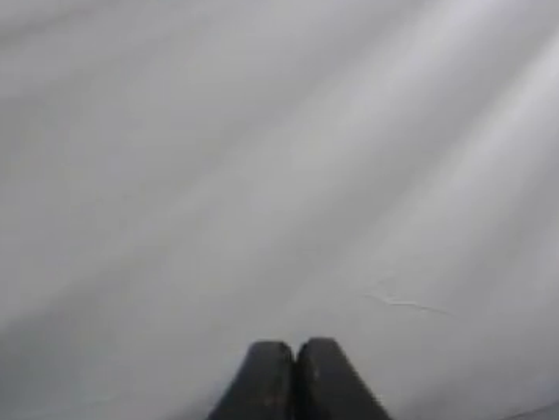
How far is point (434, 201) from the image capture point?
2.878ft

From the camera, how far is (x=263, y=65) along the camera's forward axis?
2.707 feet

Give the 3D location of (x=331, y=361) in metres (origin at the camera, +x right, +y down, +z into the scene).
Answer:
(0.007, 0.022, 0.111)

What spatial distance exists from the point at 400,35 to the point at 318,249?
0.253 meters

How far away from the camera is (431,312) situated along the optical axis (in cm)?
91.5

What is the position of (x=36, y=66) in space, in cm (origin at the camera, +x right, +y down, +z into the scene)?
(-25.1, -14.8, 80.7)

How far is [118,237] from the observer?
2.809 feet

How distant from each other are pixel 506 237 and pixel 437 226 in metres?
0.083

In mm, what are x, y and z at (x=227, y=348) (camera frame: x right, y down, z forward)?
(-61, 163, 902)

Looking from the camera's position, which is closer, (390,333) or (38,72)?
(38,72)

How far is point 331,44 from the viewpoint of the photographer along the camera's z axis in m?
0.824

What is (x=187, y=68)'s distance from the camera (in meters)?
0.820

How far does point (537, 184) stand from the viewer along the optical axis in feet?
2.888

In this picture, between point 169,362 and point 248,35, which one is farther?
point 169,362

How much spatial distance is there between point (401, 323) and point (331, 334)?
0.085 metres

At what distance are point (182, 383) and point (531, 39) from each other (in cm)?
55.2

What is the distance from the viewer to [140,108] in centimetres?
82.6

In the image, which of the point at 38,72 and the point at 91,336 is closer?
the point at 38,72

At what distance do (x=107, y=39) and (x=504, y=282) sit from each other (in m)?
0.528

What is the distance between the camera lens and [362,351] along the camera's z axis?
921 mm

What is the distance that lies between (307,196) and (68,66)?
290 mm
